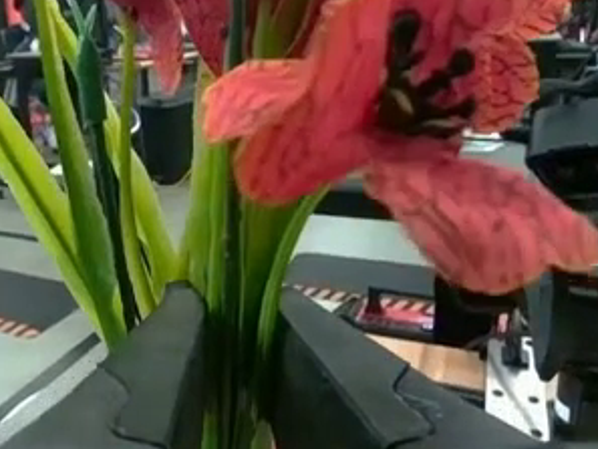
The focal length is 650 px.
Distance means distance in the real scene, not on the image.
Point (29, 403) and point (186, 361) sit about 86 inches from each other.
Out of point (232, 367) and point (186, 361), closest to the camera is point (186, 361).
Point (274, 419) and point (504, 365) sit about 25 inches from each other.
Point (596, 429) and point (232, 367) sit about 22 inches from each other.
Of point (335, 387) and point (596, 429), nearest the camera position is point (335, 387).
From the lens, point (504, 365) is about 28 inches away.
